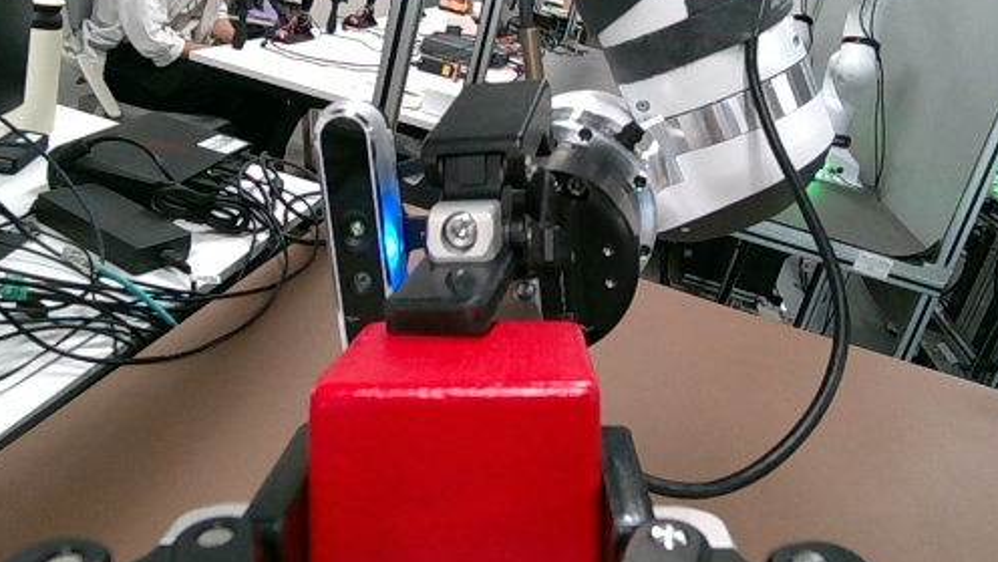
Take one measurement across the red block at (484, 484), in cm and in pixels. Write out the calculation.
True size ≈ 4.8 cm
Opposite edges: (308, 484), (600, 484)
Apparent size = 600 - 308 = 292 px
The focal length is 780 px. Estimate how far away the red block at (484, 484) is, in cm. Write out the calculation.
Depth = focal length × true size / apparent size = 780 × 4.8 / 292 = 12.8 cm
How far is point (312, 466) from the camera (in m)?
0.13
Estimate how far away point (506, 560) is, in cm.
12.8
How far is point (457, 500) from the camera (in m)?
0.13
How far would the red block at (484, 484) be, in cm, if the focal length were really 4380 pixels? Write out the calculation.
Depth = focal length × true size / apparent size = 4380 × 4.8 / 292 = 72.0 cm
